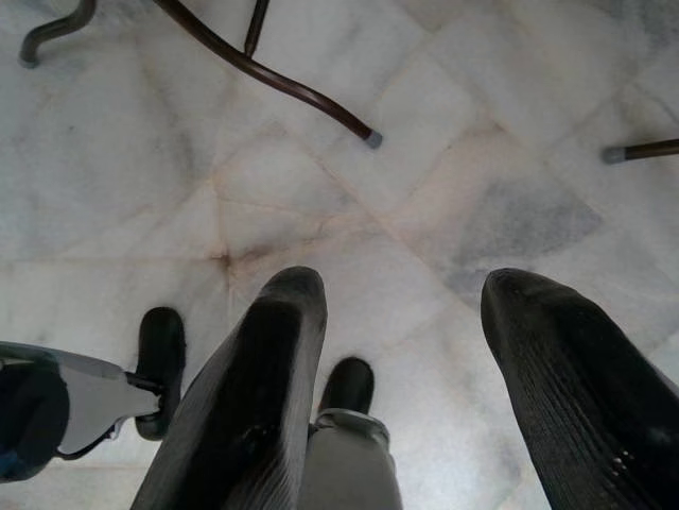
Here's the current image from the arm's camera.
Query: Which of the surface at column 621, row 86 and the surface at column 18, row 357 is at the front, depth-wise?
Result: surface at column 18, row 357
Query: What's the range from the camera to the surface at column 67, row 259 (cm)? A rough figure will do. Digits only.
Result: 70
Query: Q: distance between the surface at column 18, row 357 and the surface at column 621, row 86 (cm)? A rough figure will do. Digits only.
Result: 89
